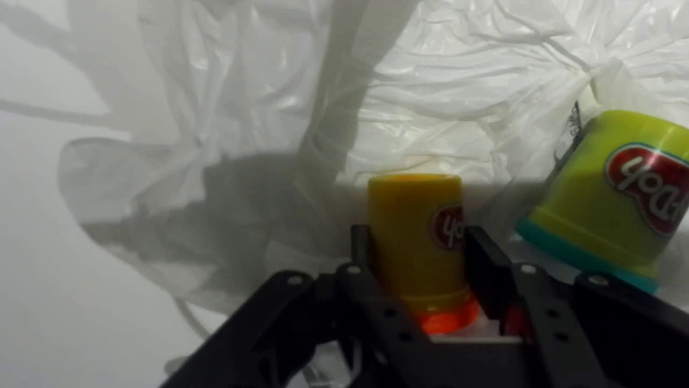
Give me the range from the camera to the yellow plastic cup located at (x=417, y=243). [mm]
I'd say 146 millimeters.

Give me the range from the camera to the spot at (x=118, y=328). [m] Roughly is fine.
It's 0.25 meters away.

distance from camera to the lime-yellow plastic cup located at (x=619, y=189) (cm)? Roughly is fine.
Looks like 14 centimeters.

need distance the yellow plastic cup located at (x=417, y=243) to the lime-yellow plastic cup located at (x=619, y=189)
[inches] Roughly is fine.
They're about 3 inches apart.

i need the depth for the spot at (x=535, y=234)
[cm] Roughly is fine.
Around 15 centimeters.

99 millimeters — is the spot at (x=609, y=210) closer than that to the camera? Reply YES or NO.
NO

